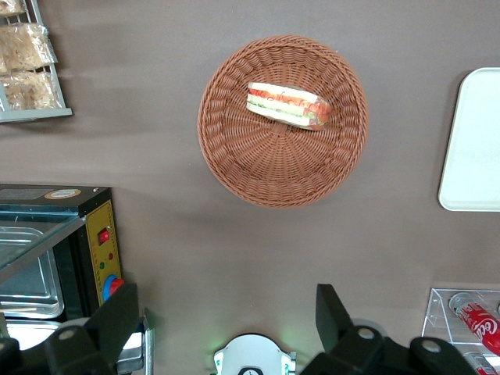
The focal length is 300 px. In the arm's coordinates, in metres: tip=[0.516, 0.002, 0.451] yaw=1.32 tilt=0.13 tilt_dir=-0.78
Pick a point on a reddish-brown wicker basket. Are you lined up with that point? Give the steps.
Reddish-brown wicker basket: pixel (281, 167)
Spot straight below the gripper: (258, 156)
Error right in the image: about 0.044 m
Error up in the image: about -0.021 m
Image right, in the arm's axes = (cos(yaw), sin(yaw)) = (cos(1.32), sin(1.32)) = (0.248, 0.969)
Image up, in the arm's axes = (-sin(yaw), cos(yaw)) = (-0.969, 0.248)
Move = error right * image right + error up * image up = 0.044 * (0.248, 0.969) + (-0.021) * (-0.969, 0.248) = (0.031, 0.037) m
Goal = tip + move = (0.516, 0.002) + (0.031, 0.037) = (0.547, 0.039) m
Length of the move = sqrt(0.031^2 + 0.037^2) = 0.048 m
Lined up (within 0.02 m)? 0.048 >= 0.02, so no
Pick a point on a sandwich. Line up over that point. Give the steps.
Sandwich: pixel (288, 105)
Spot straight below the gripper: (258, 156)
Error right in the image: about 0.049 m
Error up in the image: about 0.094 m
Image right, in the arm's axes = (cos(yaw), sin(yaw)) = (cos(1.32), sin(1.32)) = (0.248, 0.969)
Image up, in the arm's axes = (-sin(yaw), cos(yaw)) = (-0.969, 0.248)
Move = error right * image right + error up * image up = 0.049 * (0.248, 0.969) + 0.094 * (-0.969, 0.248) = (-0.079, 0.071) m
Goal = tip + move = (0.516, 0.002) + (-0.079, 0.071) = (0.437, 0.073) m
Length of the move = sqrt((-0.079)^2 + 0.071^2) = 0.106 m
Lined up before moving (within 0.02 m)? 0.106 >= 0.02, so no
